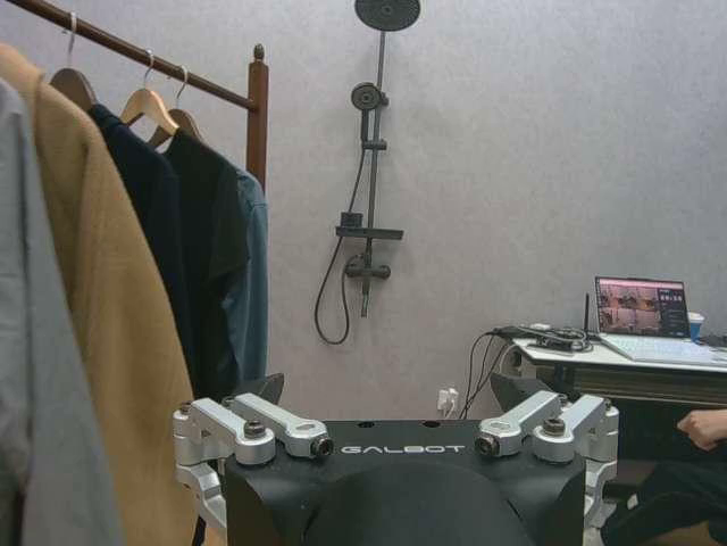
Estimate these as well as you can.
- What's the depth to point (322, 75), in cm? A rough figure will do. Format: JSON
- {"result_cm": 190}
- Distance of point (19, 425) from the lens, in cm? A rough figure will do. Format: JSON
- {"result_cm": 39}
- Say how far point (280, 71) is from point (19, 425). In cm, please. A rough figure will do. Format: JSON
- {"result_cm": 182}
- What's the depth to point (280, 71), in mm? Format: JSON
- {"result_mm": 1897}
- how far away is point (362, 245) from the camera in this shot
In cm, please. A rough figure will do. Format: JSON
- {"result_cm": 195}
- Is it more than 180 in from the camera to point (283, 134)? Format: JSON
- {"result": false}
